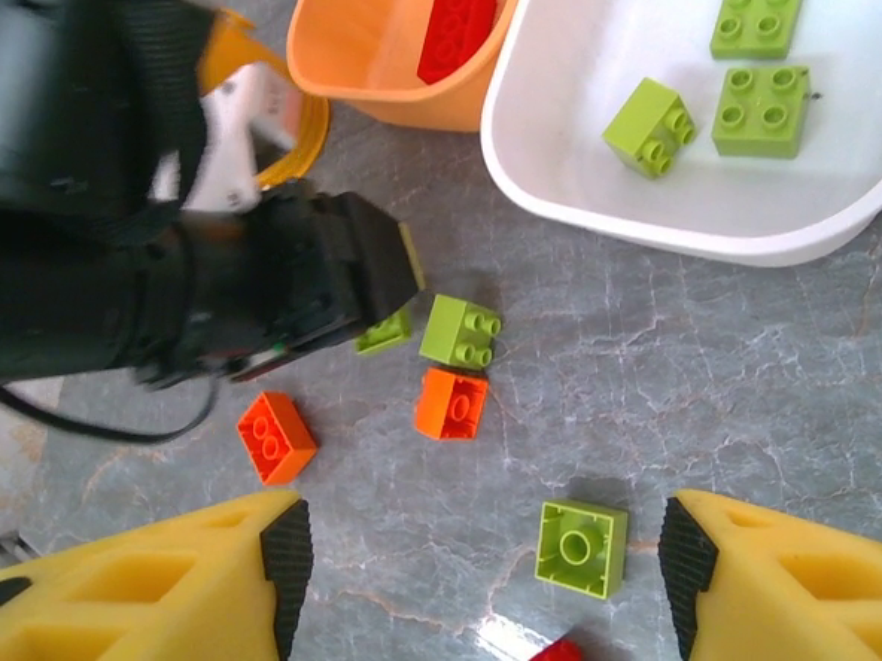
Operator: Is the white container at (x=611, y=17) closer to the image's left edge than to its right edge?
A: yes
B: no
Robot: B
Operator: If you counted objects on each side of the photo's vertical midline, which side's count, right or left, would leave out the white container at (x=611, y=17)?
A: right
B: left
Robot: B
